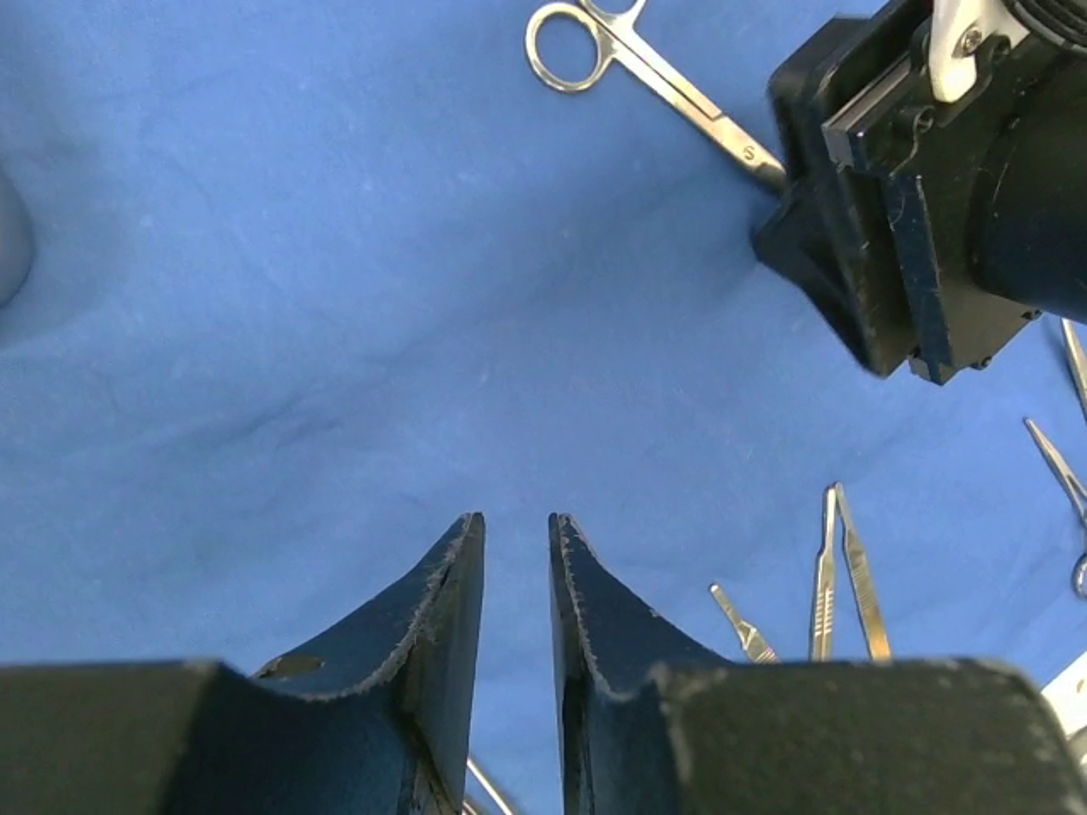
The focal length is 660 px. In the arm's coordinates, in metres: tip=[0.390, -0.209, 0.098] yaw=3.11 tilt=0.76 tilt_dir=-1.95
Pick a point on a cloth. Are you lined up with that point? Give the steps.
Cloth: at (367, 287)
Spot straight below the gripper: (453, 455)
Offset right in the picture ≈ -0.026 m
Offset up in the picture ≈ 0.054 m
Picture right, in the arm's axes = (cos(yaw), sin(yaw)) = (cos(3.11), sin(3.11)) = (-1.000, 0.032)
Picture up, in the arm's axes = (-sin(yaw), cos(yaw)) = (-0.032, -1.000)
Move = offset right * picture right + offset up * picture up = -0.026 * (-1.000, 0.032) + 0.054 * (-0.032, -1.000) = (0.024, -0.055) m
Target = tip + move = (0.390, -0.209) + (0.024, -0.055) = (0.414, -0.264) m
Distance to move = sqrt(0.024^2 + (-0.055)^2) = 0.060 m
Lined up (within 0.02 m)? 0.060 >= 0.02, so no
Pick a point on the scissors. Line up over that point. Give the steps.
Scissors: at (613, 33)
Spot straight below the gripper: (453, 455)
Offset right in the picture ≈ 0.055 m
Offset up in the picture ≈ 0.140 m
Picture right, in the arm's axes = (cos(yaw), sin(yaw)) = (cos(3.11), sin(3.11)) = (-1.000, 0.032)
Picture up, in the arm's axes = (-sin(yaw), cos(yaw)) = (-0.032, -1.000)
Move = offset right * picture right + offset up * picture up = 0.055 * (-1.000, 0.032) + 0.140 * (-0.032, -1.000) = (-0.059, -0.138) m
Target = tip + move = (0.390, -0.209) + (-0.059, -0.138) = (0.331, -0.347) m
Distance to move = sqrt((-0.059)^2 + (-0.138)^2) = 0.150 m
Lined up before the move (within 0.02 m)? 0.150 >= 0.02, so no
